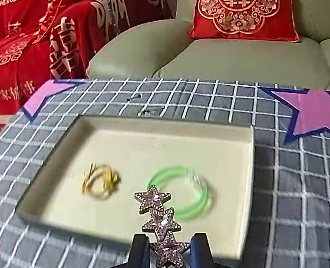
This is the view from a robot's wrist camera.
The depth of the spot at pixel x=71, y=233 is thirty-two centimetres.
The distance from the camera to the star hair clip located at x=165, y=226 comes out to thirteen centimetres.
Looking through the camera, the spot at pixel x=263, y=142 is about forty-three centimetres away.
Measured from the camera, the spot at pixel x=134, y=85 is sixty centimetres away.
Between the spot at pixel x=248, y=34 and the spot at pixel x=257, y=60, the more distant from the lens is the spot at pixel x=248, y=34.
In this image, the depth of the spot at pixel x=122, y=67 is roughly eighty-five centimetres.
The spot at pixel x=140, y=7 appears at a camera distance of one hundred forty-one centimetres.
